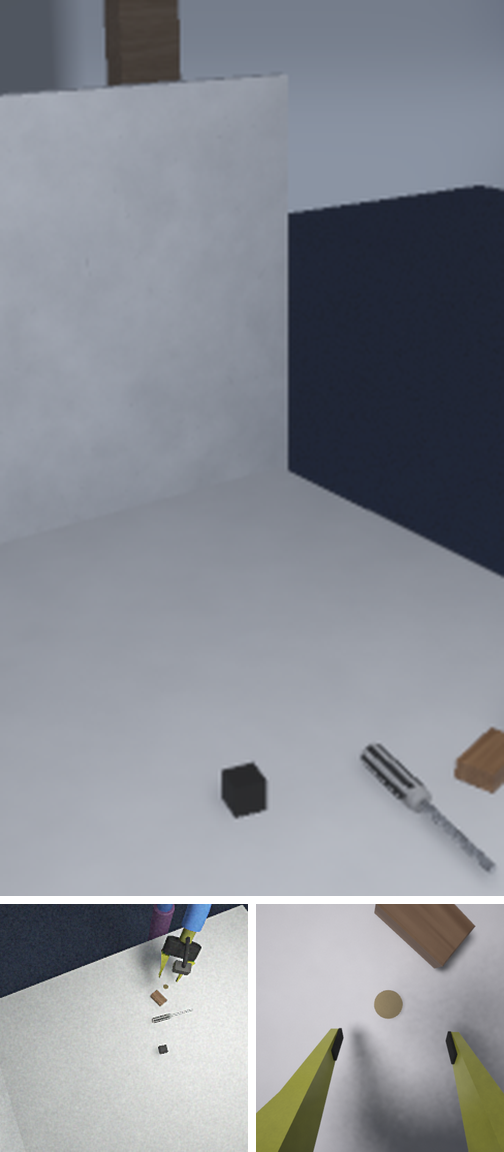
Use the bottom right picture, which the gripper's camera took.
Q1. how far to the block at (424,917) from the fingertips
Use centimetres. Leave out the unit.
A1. 7.3

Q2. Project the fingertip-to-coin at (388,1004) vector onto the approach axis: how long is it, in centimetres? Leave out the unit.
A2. 3.1

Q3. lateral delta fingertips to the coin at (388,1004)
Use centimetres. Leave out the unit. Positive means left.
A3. 0.5

